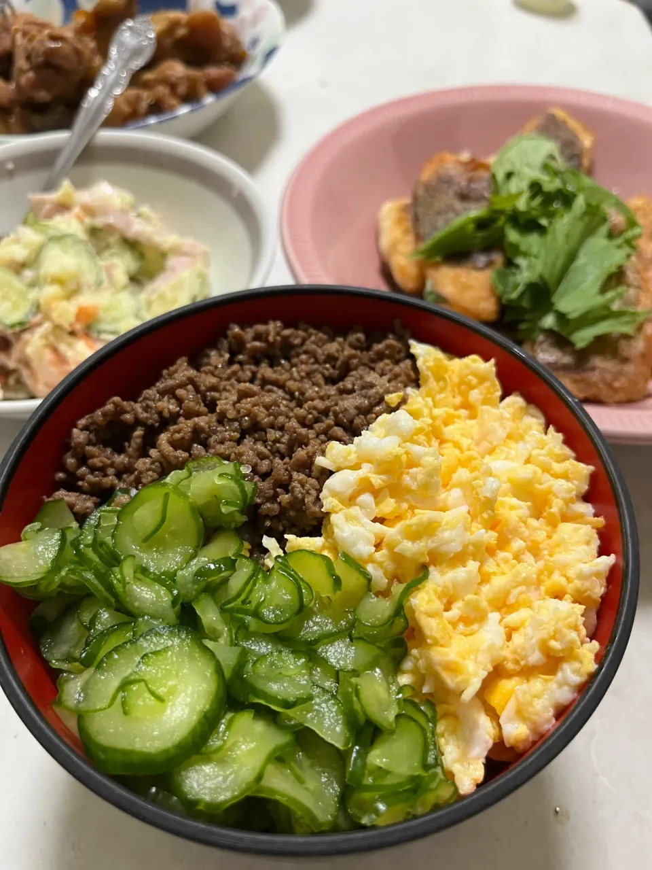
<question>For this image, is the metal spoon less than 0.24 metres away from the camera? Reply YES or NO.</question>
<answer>NO</answer>
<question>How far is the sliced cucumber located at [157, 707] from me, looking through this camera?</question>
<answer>0.247 metres</answer>
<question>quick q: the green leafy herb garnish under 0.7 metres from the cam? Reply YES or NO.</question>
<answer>YES</answer>
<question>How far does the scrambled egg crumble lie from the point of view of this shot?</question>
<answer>0.277 metres</answer>
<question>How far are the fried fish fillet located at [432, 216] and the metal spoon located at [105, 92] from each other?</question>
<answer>0.132 metres</answer>
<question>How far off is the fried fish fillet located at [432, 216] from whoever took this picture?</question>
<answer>0.391 metres</answer>
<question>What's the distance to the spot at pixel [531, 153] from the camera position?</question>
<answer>0.396 metres</answer>
